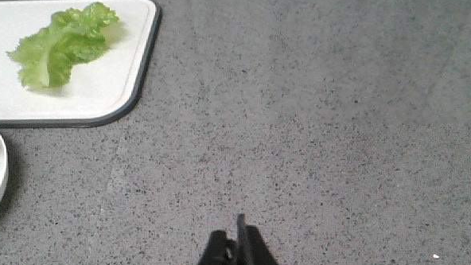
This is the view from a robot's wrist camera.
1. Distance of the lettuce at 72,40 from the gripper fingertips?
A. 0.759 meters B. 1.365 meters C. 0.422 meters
C.
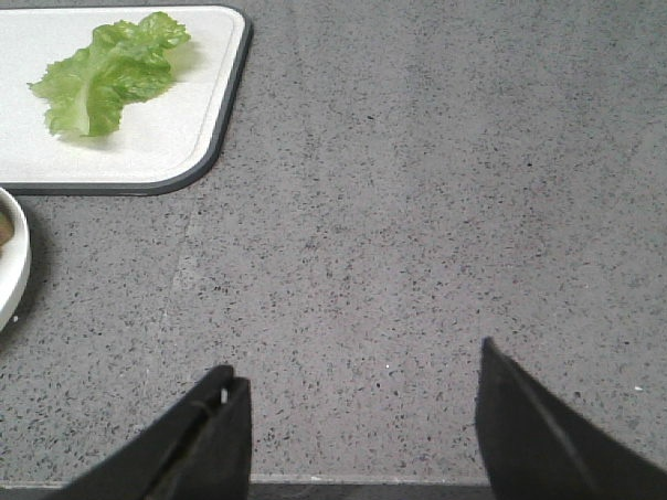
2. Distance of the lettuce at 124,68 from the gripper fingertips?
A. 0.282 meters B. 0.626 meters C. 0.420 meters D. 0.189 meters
C.
